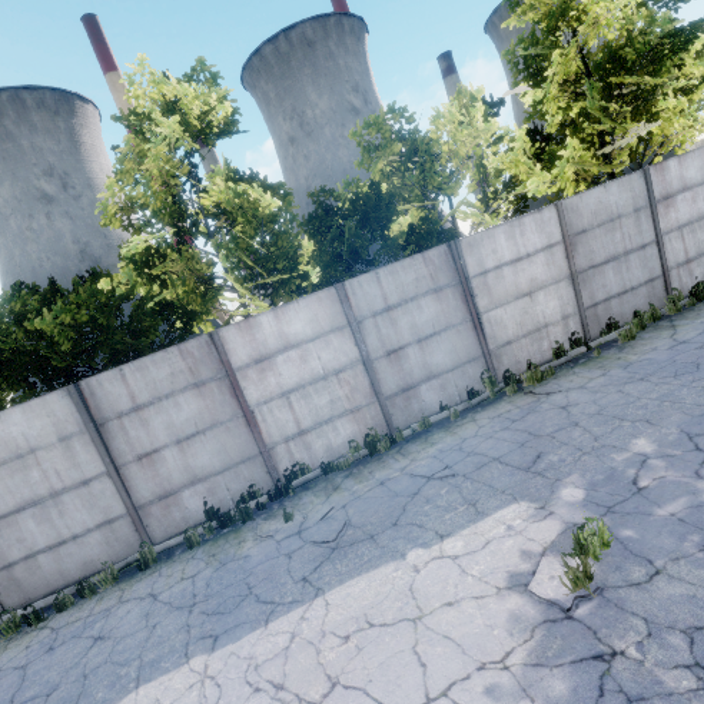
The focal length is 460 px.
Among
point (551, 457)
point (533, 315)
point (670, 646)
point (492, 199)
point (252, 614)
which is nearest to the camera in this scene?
point (670, 646)

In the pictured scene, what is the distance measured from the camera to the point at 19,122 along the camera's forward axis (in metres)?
64.3

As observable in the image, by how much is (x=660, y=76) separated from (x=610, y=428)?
1017 cm

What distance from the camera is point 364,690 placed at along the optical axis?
4406 mm

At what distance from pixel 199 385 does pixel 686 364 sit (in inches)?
382

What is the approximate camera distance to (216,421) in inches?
381

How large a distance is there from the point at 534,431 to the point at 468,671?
16.6 feet

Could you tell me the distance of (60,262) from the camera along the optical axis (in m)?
65.4

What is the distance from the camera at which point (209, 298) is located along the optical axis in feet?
39.5

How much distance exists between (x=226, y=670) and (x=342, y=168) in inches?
3191

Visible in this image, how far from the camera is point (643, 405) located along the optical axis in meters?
8.01

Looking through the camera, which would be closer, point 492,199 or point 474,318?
point 474,318

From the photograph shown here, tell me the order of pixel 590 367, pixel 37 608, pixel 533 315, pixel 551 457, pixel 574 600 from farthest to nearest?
pixel 533 315 > pixel 590 367 > pixel 37 608 > pixel 551 457 > pixel 574 600

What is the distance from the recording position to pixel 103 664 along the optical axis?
20.2 feet

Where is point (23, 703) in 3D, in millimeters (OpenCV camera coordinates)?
(-4475, 4788, 5950)

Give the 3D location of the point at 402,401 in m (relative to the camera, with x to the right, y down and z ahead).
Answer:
(1.18, 1.18, 10.78)

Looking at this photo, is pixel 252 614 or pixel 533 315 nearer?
pixel 252 614

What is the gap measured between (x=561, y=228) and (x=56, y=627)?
13.4m

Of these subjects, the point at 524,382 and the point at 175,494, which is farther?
the point at 524,382

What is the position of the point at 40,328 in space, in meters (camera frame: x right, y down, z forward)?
(-7.35, -0.54, 10.63)

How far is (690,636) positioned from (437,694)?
2.23 metres

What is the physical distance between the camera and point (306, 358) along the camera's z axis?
1016 centimetres

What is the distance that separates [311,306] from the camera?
10.2m
